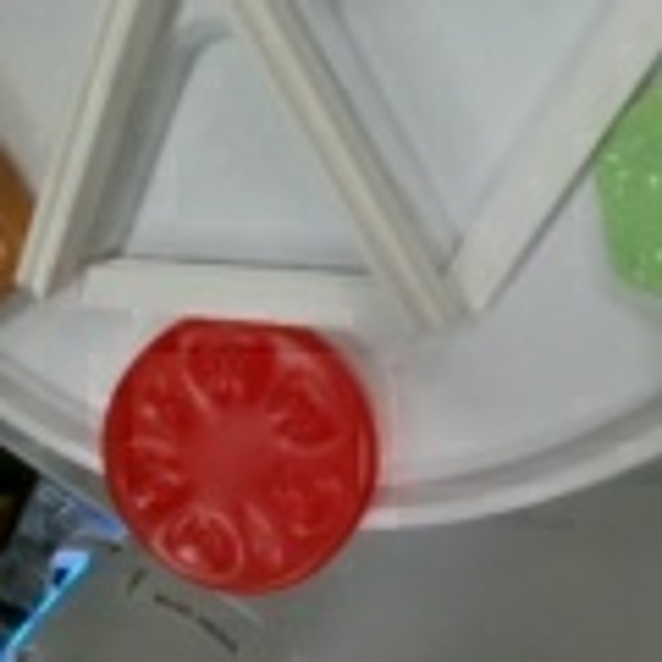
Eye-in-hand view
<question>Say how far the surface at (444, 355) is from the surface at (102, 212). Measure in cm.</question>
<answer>7.9 cm</answer>
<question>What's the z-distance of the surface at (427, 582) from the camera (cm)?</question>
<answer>30.2 cm</answer>
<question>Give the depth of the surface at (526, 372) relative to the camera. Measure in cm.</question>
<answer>17.2 cm</answer>
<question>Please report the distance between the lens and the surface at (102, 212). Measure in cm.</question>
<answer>17.9 cm</answer>
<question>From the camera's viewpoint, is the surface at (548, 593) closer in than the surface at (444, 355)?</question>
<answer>No</answer>
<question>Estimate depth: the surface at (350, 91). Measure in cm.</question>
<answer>15.3 cm</answer>
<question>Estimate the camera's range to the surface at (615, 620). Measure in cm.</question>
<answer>27.9 cm</answer>
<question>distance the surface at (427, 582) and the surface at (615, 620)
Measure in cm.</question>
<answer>6.4 cm</answer>
